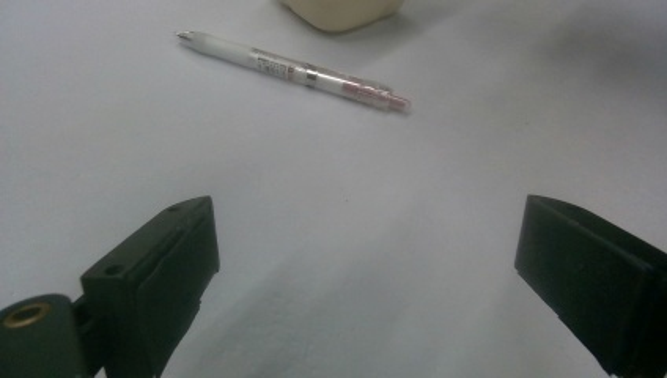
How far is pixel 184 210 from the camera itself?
0.281ft

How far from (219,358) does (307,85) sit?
0.475 ft

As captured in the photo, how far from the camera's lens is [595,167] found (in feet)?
0.582

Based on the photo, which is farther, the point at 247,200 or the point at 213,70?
the point at 213,70

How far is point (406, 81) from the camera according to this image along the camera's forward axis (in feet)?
0.685

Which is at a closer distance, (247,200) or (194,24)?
(247,200)

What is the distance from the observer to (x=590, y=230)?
0.072 m

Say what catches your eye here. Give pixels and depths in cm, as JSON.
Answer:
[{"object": "pen", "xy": [291, 71], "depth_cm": 19.4}]

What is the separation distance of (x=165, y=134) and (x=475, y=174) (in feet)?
0.509

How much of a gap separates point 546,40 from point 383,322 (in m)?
0.247

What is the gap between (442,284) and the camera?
5.28 inches

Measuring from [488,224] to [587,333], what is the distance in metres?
0.083

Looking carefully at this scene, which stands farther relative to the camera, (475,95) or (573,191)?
(475,95)

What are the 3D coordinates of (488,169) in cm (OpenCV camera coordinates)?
(7.8, -1.0, 17.1)

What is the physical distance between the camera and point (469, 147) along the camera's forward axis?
18.0 centimetres

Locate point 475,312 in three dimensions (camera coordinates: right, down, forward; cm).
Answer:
(5.4, 4.7, 12.8)

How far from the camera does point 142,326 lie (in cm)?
6.0

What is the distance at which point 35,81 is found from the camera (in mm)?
185
